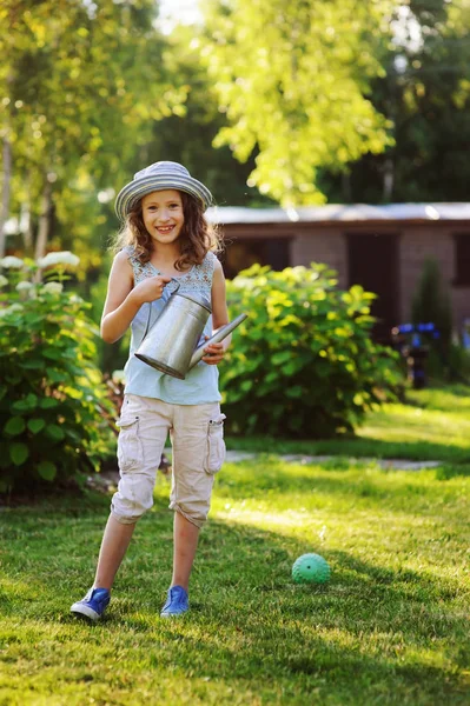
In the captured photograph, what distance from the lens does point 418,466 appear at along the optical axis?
731 centimetres

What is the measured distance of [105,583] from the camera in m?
3.53

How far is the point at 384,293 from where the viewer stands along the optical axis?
63.2 feet

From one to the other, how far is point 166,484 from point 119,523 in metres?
2.91

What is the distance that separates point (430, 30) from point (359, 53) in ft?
43.1

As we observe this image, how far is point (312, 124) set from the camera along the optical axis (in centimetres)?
1909

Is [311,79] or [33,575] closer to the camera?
[33,575]

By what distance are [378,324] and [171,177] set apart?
14.9 meters

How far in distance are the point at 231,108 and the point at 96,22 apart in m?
4.93

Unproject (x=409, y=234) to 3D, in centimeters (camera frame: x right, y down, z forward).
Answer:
(294, -200, 1817)

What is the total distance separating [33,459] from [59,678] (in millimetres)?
3088

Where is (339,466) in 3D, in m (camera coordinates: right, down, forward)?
(0.70, 0.76, 7.20)

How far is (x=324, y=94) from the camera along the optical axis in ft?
60.6

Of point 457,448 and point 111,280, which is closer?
point 111,280

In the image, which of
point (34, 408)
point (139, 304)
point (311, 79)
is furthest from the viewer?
point (311, 79)

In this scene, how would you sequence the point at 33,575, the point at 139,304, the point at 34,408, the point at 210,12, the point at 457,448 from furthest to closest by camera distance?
the point at 210,12, the point at 457,448, the point at 34,408, the point at 33,575, the point at 139,304

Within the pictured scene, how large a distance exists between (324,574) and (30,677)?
4.80ft

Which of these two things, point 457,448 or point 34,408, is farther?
point 457,448

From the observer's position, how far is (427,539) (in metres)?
4.83

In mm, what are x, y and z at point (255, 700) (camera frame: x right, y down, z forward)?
(50, 863, 2670)

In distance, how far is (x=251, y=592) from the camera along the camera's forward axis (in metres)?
3.91

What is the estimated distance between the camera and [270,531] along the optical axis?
5.13 meters

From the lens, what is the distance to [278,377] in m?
8.54
